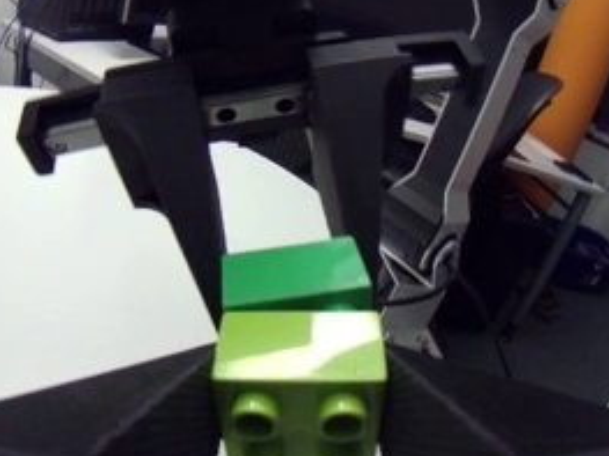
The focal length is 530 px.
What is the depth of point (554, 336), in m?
2.155
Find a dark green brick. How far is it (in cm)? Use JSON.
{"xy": [295, 274], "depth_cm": 10.7}
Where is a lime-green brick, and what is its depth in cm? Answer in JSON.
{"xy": [299, 392], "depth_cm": 8.9}
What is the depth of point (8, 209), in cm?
55.1
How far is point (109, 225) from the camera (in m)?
0.593
